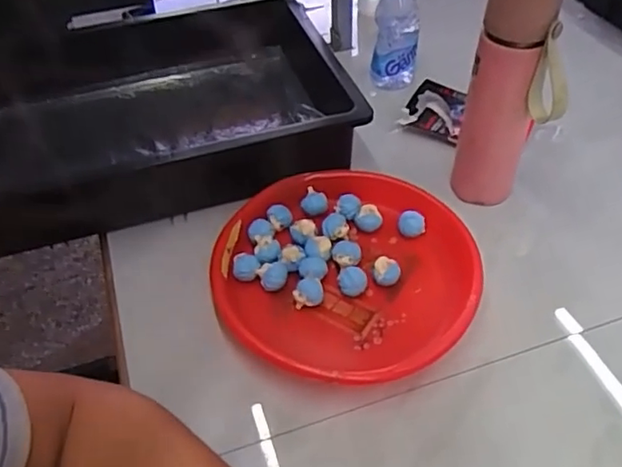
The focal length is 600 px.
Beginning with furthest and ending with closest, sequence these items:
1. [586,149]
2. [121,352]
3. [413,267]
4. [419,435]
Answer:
[586,149], [413,267], [121,352], [419,435]

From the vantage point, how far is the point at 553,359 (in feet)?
1.743

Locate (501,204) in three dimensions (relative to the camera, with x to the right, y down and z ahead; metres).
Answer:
(0.211, -0.032, 0.658)

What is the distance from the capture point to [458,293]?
1.786 ft

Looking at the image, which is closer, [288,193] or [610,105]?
[288,193]

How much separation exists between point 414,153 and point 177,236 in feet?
1.013

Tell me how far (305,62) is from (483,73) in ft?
1.112

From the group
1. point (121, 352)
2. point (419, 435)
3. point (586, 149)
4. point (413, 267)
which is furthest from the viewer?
point (586, 149)

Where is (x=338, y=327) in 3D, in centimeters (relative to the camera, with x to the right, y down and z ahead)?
(2.6, 8.7, 55.4)

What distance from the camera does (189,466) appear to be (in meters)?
0.407

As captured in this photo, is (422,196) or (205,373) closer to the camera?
(205,373)

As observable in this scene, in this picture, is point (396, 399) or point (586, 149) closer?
point (396, 399)

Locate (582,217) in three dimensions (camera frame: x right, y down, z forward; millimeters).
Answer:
(294, -18, 647)

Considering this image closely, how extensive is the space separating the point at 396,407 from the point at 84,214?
37.8 cm

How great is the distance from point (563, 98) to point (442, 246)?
0.577ft

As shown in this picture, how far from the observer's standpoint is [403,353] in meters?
0.513

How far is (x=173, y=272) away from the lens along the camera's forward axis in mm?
606

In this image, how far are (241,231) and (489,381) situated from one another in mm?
277

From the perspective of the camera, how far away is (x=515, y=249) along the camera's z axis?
62.0 centimetres

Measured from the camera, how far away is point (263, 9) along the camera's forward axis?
0.807 meters

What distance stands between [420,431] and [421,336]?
8.1 cm

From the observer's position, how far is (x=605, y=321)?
1.831ft

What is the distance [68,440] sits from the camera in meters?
0.409
